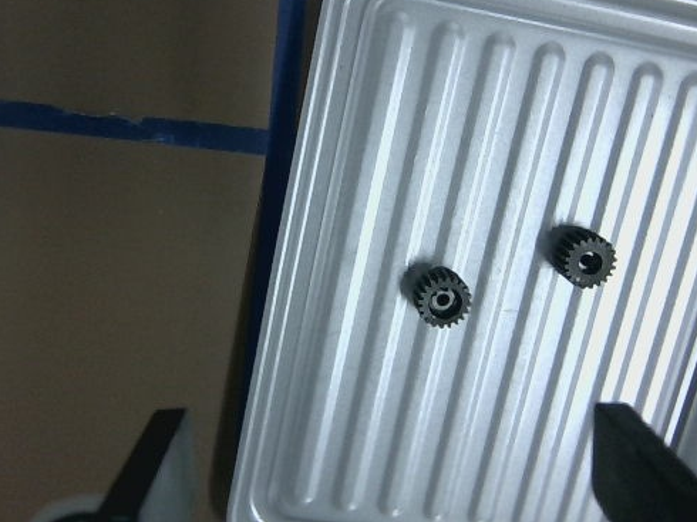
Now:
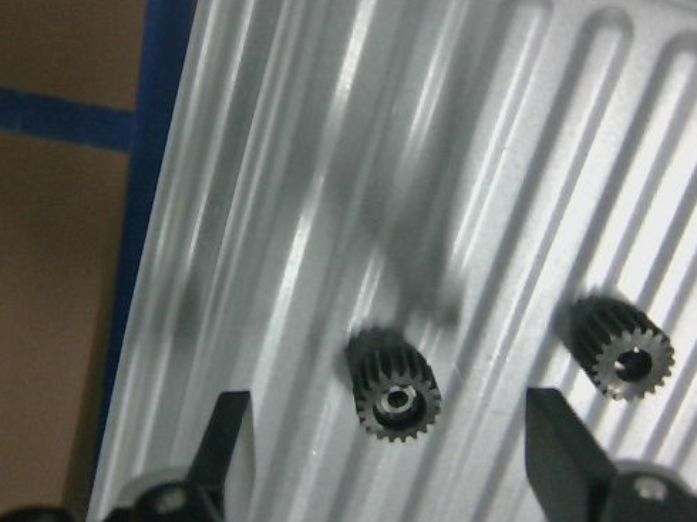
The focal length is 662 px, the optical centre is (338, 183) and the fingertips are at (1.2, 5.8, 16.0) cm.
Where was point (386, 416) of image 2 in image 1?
[436, 311]
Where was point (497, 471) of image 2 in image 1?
[512, 353]
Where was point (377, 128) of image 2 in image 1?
[416, 126]
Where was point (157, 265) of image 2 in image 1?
[289, 227]
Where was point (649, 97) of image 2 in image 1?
[580, 94]
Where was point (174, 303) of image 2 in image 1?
[297, 250]
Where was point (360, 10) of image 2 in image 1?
[401, 56]
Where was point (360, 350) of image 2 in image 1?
[415, 274]
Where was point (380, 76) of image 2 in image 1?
[416, 94]
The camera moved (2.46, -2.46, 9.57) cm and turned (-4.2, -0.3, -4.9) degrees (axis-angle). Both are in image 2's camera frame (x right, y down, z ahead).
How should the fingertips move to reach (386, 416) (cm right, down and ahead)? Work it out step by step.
Match in image 1: (436, 311)
Lens distortion: small
With the camera's turn undone = (436, 311) rotated by (4.2, 0.3, 4.9) degrees = (429, 269)
Parallax in y = 269 − 416 = -147 px
Pixels from centre = 269 − 183 = 86 px
Depth = (focal length × move down − pixels from centre × move ahead) / parallax = (662 × (-2.46) − 86 × 9.57) / (-147) = (-1628.52 − 823.02) / (-147) = -2451.54 / (-147) = 16.7 cm
Right of the camera = (x − centre x) × depth / focal length = (386 − 338) × 16.7 / 662 = 1.2 cm
Down from the camera = (y − centre y) × depth / focal length = (416 − 183) × 16.7 / 662 = 5.9 cm
From the fingertips = (right, down, depth) − fingertips = (1.2, 5.9, 16.7) − (1.2, 5.8, 16.0) = (0.0, 0.1, 0.7) cm
If I closed now, would that point be between the fingertips? maybe
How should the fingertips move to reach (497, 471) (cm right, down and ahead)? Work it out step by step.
Match in image 1: (512, 353)
Lens distortion: small
With the camera's turn undone = (512, 353) rotated by (4.2, 0.3, 4.9) degrees = (500, 316)
Parallax in y = 316 − 471 = -155 px
Pixels from centre = 316 − 183 = 133 px
Depth = (focal length × move down − pixels from centre × move ahead) / parallax = (662 × (-2.46) − 133 × 9.57) / (-155) = (-1628.52 − 1272.81) / (-155) = -2901.33 / (-155) = 18.7 cm
Right of the camera = (x − centre x) × depth / focal length = (497 − 338) × 18.7 / 662 = 4.5 cm
Down from the camera = (y − centre y) × depth / focal length = (471 − 183) × 18.7 / 662 = 8.1 cm
From the fingertips = (right, down, depth) − fingertips = (4.5, 8.1, 18.7) − (1.2, 5.8, 16.0) = (3.3, 2.3, 2.7) cm
If I closed now, would that point be between the fingertips? no
